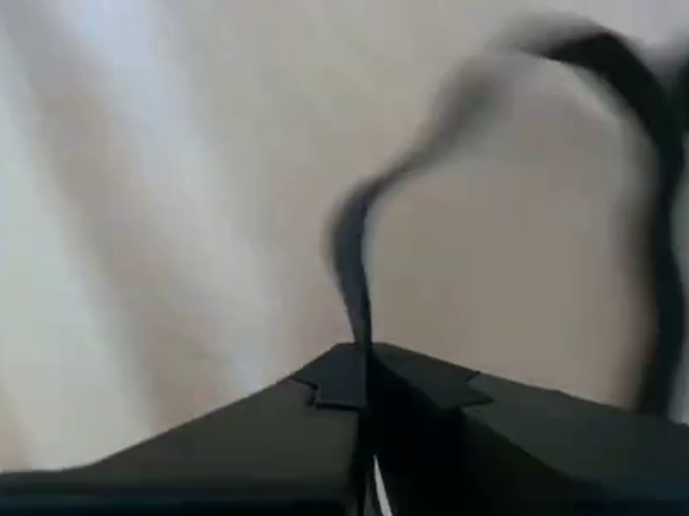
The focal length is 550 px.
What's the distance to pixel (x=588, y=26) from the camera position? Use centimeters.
The depth is 14.6 centimeters.
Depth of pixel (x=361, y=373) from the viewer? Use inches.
The camera is 3.5 inches from pixel (x=361, y=373).
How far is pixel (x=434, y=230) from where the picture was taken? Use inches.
Somewhere near 5.8 inches.
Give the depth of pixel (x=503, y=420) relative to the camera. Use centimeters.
Looks like 5.9 centimeters.
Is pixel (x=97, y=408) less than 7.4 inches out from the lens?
Yes
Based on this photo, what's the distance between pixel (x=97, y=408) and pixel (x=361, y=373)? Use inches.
About 3.8 inches, straight-line.
